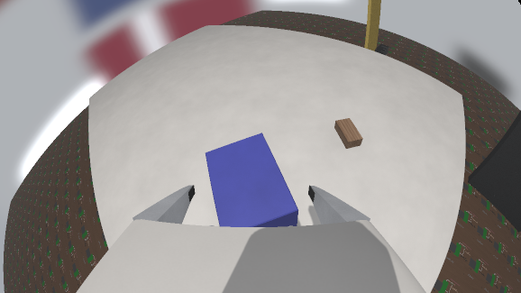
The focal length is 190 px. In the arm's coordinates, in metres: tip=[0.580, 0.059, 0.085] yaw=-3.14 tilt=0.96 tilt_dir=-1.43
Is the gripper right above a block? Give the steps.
Block: at (347, 132)
Going straight down, the gripper lands at: (251, 190)
Gap right in the image ~ 0.124 m
Gap up in the image ~ 0.103 m
Image right, in the arm's axes = (cos(yaw), sin(yaw)) = (cos(-3.14), sin(-3.14)) = (-1.000, -0.002)
Image up, in the arm's axes = (-sin(yaw), cos(yaw)) = (0.002, -1.000)
Move = gap right * image right + gap up * image up = 0.124 * (-1.000, -0.002) + 0.103 * (0.002, -1.000) = (-0.124, -0.103) m
New position = tip + move = (0.580, 0.059) + (-0.124, -0.103) = (0.456, -0.044) m
Distance to move = sqrt((-0.124)**2 + (-0.103)**2) = 0.161 m
Lined up (within 0.02 m)? 0.161 >= 0.02, so no
